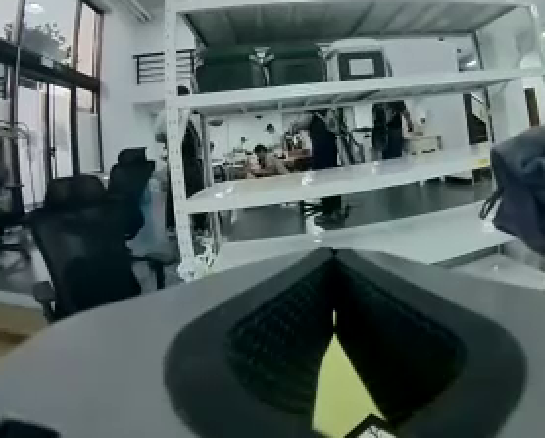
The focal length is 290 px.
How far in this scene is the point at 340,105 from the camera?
5.695 feet

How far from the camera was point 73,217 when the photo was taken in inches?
60.21

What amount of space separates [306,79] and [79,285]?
5.167 feet

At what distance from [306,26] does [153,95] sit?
6858 mm

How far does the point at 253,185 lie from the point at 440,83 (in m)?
1.044

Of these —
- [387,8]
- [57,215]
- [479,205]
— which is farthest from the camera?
[479,205]

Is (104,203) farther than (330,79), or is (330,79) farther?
(104,203)

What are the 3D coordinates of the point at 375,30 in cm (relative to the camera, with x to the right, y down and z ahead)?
(62.9, -113.9, 149.1)

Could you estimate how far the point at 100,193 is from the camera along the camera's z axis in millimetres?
1656

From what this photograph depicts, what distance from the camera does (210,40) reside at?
1524mm

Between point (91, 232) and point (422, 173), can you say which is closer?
point (422, 173)

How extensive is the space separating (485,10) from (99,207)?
2517 millimetres

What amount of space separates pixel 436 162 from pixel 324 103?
2.448ft

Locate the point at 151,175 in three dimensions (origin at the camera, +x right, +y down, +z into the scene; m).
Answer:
(-1.109, -0.347, 2.701)

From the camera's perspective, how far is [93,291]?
1.591 meters

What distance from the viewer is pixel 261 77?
126.2cm

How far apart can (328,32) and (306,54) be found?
0.469 m

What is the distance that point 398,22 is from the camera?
136.1 cm

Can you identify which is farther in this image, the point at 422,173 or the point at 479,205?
the point at 479,205

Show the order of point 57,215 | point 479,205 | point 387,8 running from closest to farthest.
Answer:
point 387,8
point 57,215
point 479,205

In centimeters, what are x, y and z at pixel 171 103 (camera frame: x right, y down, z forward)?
(-42.3, -44.2, 112.7)

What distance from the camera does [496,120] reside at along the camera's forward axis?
169.4 centimetres

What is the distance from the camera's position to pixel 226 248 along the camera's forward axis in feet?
5.913
